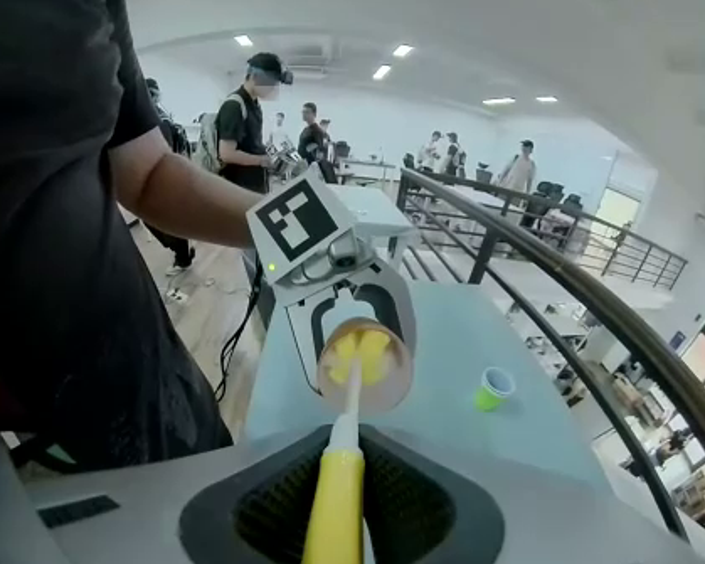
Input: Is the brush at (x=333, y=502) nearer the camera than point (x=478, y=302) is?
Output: yes
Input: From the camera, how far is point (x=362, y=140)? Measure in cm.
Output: 506.7 centimetres
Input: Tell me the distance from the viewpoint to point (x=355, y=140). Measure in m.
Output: 5.052 metres
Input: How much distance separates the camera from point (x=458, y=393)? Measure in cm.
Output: 55.8 centimetres
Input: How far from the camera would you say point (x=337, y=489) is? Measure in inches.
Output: 2.6 inches
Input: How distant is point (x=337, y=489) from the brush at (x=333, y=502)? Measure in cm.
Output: 0.5 centimetres
